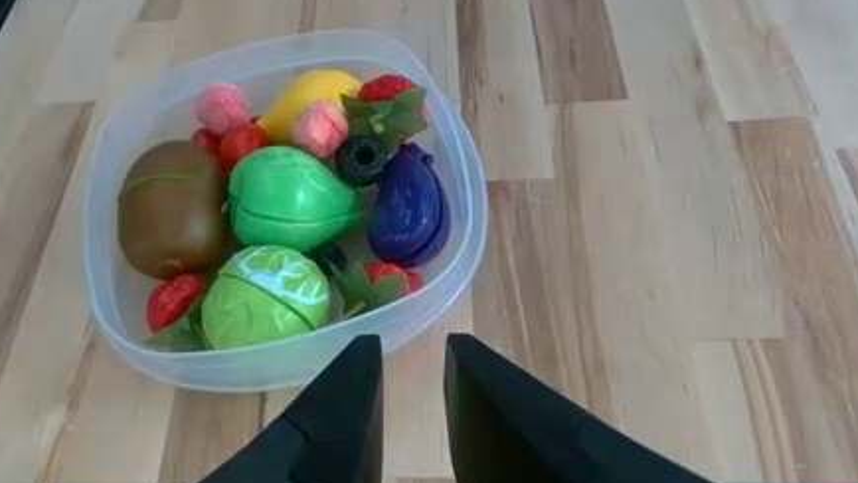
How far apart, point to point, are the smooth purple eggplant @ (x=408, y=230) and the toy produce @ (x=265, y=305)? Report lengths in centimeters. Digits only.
6.9
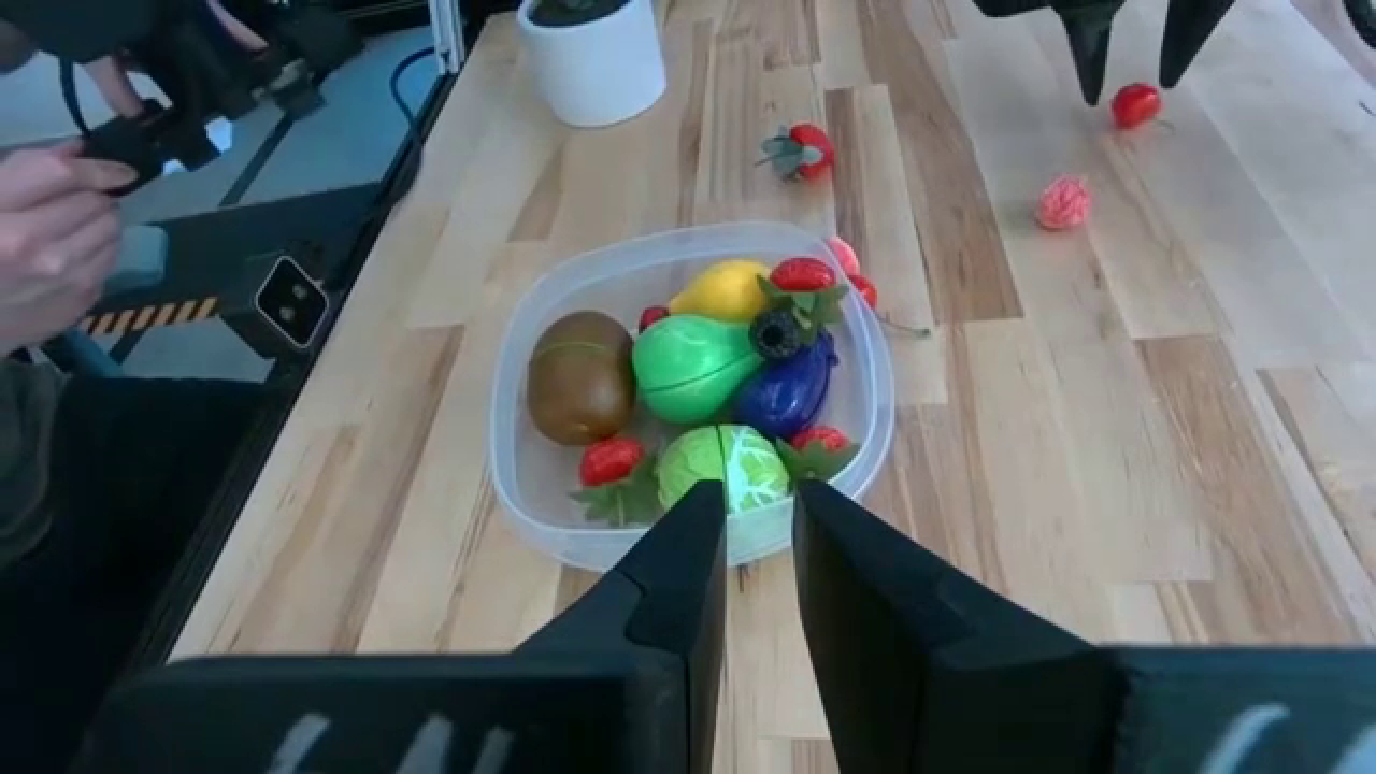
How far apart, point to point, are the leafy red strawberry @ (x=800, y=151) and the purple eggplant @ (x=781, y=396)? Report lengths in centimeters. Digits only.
20.8
